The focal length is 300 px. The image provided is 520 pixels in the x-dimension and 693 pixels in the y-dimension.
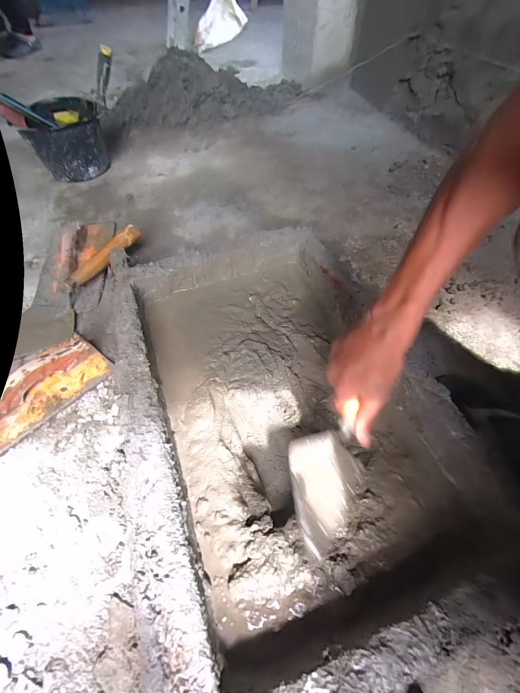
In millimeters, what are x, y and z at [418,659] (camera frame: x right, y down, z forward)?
(147, 289, 277)

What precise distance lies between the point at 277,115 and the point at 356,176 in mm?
658

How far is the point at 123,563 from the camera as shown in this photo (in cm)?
40.7

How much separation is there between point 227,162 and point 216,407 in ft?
3.29

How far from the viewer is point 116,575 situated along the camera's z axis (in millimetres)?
402

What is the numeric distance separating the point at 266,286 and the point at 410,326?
0.40m

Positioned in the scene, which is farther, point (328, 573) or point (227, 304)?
point (227, 304)

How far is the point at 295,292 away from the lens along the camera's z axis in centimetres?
65.9

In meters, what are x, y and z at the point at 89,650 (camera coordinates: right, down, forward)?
(-0.207, 0.370, 0.364)

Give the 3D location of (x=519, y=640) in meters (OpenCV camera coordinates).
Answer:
(0.310, 0.351, 0.358)

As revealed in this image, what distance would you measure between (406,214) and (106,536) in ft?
3.40

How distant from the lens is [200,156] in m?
1.17

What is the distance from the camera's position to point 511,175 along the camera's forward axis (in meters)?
0.26

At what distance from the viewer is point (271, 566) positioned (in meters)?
0.35

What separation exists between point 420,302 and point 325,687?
0.36m

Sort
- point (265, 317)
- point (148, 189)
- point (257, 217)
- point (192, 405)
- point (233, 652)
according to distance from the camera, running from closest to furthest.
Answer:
point (233, 652) < point (192, 405) < point (265, 317) < point (257, 217) < point (148, 189)

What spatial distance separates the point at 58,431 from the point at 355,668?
52.8cm

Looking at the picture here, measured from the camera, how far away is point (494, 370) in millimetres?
579

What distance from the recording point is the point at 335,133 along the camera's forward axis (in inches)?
48.92

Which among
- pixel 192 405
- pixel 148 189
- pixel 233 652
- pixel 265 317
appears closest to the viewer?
pixel 233 652

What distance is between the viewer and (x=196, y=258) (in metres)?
0.61

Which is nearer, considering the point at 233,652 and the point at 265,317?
the point at 233,652

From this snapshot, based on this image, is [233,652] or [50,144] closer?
[233,652]
